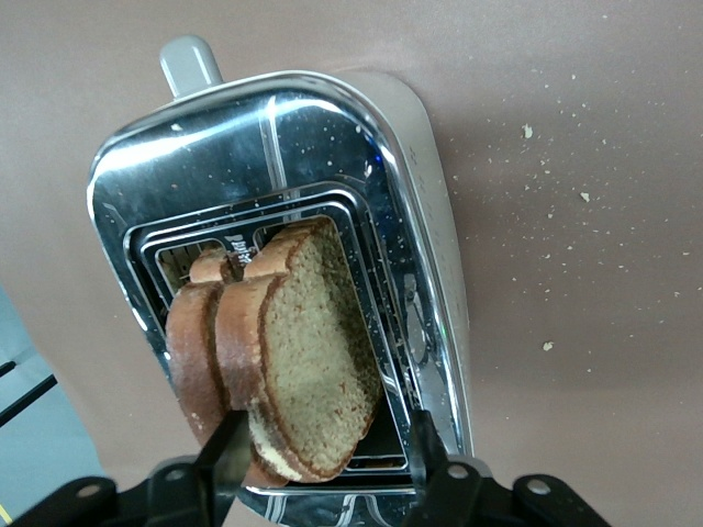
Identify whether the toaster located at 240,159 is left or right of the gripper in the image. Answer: Left
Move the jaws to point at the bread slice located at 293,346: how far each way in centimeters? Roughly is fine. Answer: Left: 1 cm, up: 3 cm
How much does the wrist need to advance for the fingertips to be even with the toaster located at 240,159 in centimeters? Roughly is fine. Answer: ~1 cm
